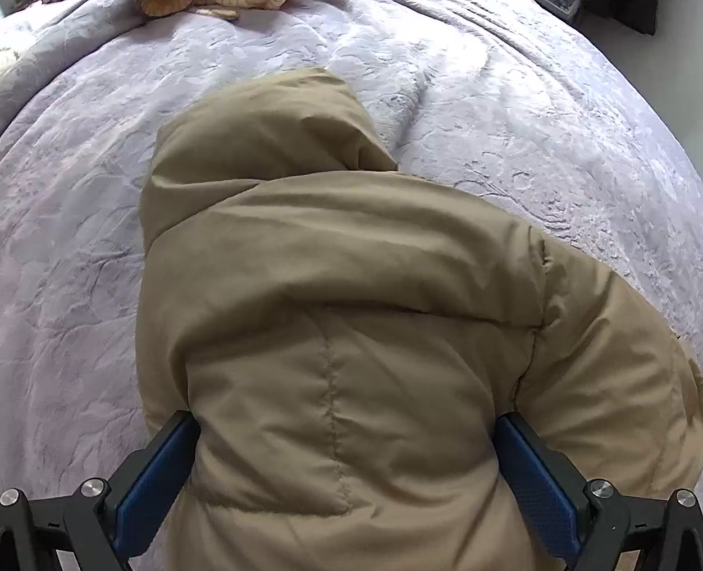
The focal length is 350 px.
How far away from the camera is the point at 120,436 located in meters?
0.162

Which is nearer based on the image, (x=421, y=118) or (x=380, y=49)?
(x=421, y=118)

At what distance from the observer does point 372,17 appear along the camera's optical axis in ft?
1.432

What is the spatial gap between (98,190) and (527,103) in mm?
505

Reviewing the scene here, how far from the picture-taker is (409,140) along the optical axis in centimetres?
29.1

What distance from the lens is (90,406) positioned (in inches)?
6.59

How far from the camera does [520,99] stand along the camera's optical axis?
0.382 metres

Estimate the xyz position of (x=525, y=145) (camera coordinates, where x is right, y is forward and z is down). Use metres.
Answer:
(0.193, 0.332, -0.160)

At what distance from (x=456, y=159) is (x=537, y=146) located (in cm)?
13.6

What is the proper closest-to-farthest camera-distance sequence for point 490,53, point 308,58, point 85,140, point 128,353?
point 128,353 → point 85,140 → point 308,58 → point 490,53

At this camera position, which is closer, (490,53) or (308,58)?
(308,58)

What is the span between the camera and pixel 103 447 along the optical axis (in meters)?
0.155

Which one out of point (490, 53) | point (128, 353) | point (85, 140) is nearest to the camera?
point (128, 353)

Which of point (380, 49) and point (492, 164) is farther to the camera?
point (380, 49)

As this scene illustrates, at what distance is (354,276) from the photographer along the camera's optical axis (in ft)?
0.358

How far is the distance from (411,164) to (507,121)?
0.550 ft

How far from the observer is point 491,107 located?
346mm

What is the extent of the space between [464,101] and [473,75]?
0.095 meters

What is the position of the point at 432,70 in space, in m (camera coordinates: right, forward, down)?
(0.099, 0.363, -0.268)

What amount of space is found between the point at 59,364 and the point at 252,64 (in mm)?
351

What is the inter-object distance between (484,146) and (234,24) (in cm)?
38.8

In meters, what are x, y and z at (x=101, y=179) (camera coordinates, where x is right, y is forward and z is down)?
(-0.216, 0.234, -0.096)

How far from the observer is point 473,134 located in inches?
12.14
